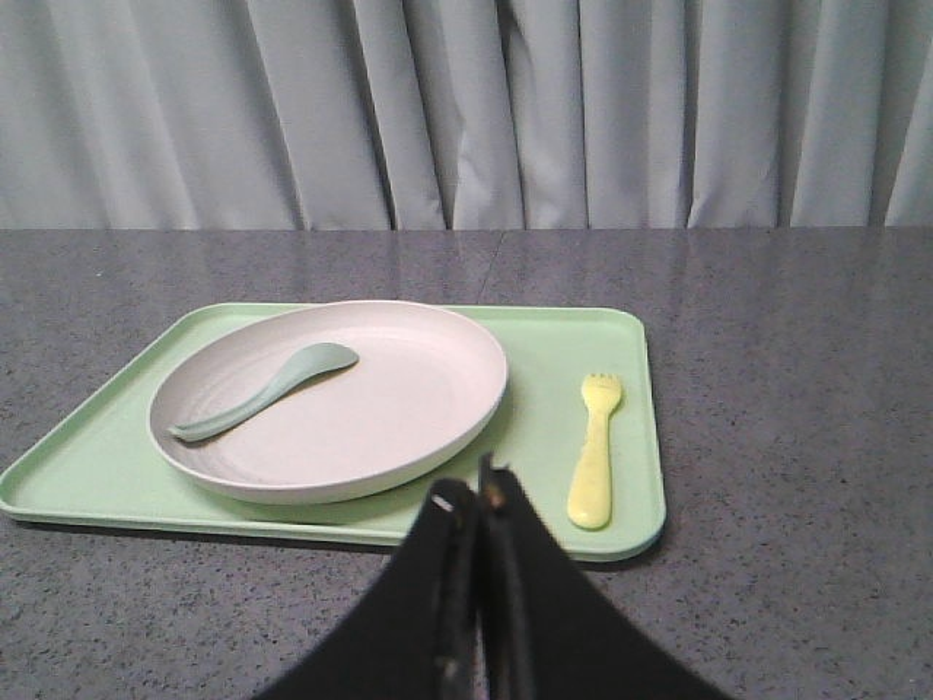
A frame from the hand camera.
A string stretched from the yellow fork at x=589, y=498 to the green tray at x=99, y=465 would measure 29.8 centimeters.
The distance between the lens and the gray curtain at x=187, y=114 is 80.1 centimeters.
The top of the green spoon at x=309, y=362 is 2.0 centimeters above the table.
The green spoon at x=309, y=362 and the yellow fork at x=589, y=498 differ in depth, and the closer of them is the yellow fork.
